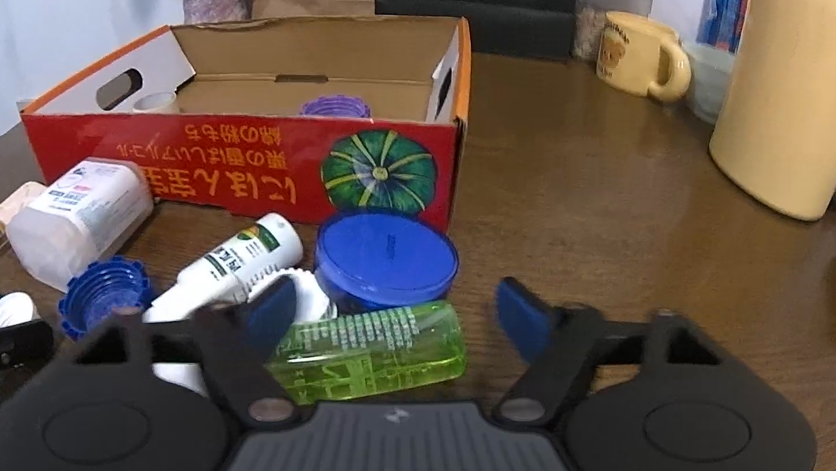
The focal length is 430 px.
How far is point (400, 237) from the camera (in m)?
0.21
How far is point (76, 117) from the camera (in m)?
0.22
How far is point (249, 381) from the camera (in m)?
0.06
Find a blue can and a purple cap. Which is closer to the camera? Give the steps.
Blue can: pixel (721, 10), depth: about 47.1 cm
Purple cap: pixel (347, 103), depth: about 33.3 cm
Compare the depths: 33.3 < 47.1
Closer: purple cap
